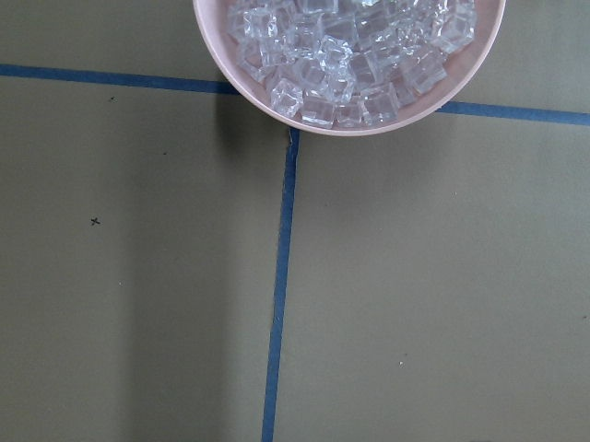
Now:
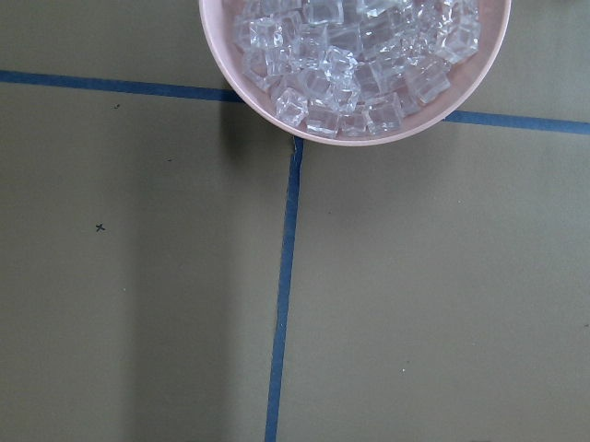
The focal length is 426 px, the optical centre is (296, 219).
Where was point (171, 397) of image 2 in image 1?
[168, 391]
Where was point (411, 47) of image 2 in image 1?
[407, 36]
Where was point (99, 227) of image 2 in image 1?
[94, 221]
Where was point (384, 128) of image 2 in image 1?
[380, 119]
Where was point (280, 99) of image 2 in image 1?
[275, 90]
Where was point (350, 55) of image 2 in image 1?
[346, 45]
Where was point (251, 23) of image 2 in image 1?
[245, 13]
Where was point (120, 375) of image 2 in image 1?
[116, 369]
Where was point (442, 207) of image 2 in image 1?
[439, 199]
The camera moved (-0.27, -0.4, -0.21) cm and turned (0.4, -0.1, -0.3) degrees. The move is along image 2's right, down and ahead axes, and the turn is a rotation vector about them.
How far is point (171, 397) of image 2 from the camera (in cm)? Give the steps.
In image 1: (168, 391)
Lens distortion: small
Without the rotation = (168, 391) rotated by (-0.4, 0.1, 0.3) degrees = (168, 394)
Parallax in x = 168 - 171 = -3 px, too small to triangulate
Depth by eye: about 38.3 cm
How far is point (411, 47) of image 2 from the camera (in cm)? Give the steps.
In image 1: (407, 36)
Lens distortion: small
Without the rotation = (407, 36) rotated by (-0.4, 0.1, 0.3) degrees = (408, 40)
Parallax in y = 40 - 47 = -7 px, too small to triangulate
Depth by eye: about 31.1 cm
